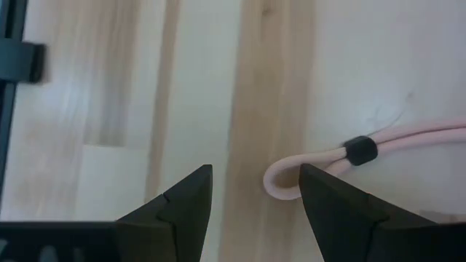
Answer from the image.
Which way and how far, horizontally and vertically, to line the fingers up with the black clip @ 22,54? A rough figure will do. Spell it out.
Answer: left by fourteen centimetres, up by five centimetres
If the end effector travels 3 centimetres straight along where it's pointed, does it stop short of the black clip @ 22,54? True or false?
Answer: true
